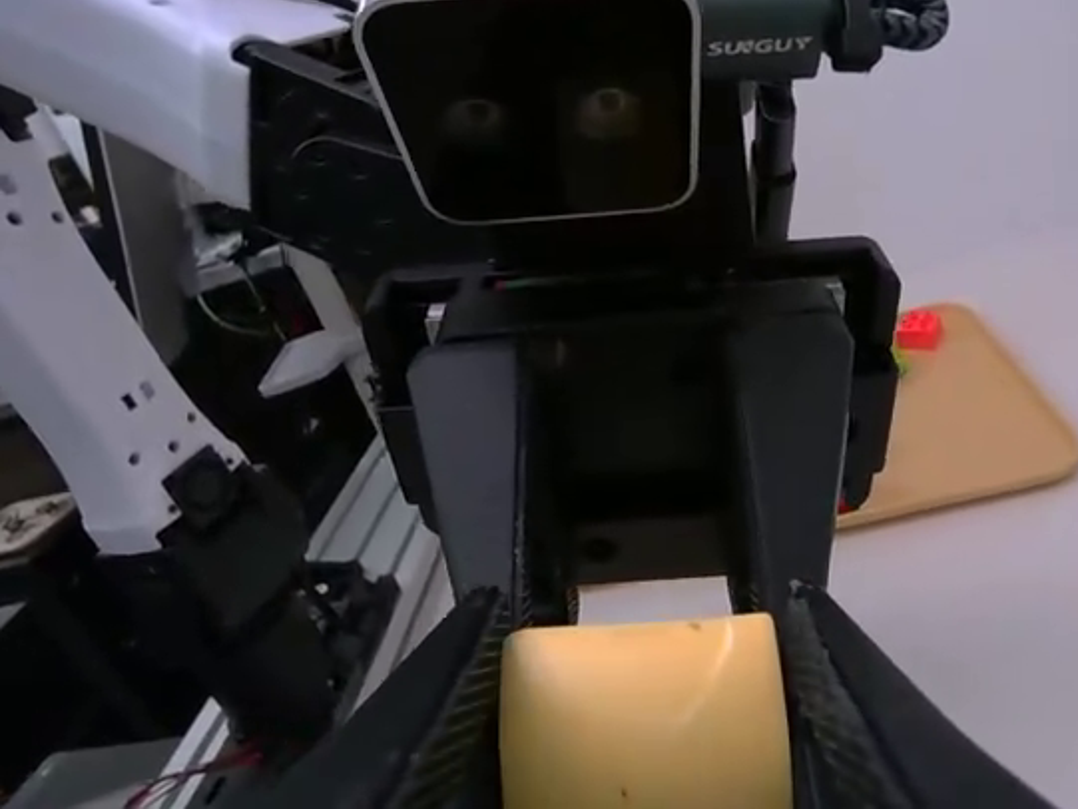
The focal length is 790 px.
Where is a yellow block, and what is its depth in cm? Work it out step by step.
Position in the image: (640, 714)
Edges: (501, 711), (784, 711)
Size in pixels = 784 − 501 = 283 px
Real size ≈ 3.0 cm
Depth = focal length × real size / size in pixels = 790 × 3.0 / 283 = 8.4 cm
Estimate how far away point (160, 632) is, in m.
0.389
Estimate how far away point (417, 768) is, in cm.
6.0
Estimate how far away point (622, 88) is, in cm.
10.5
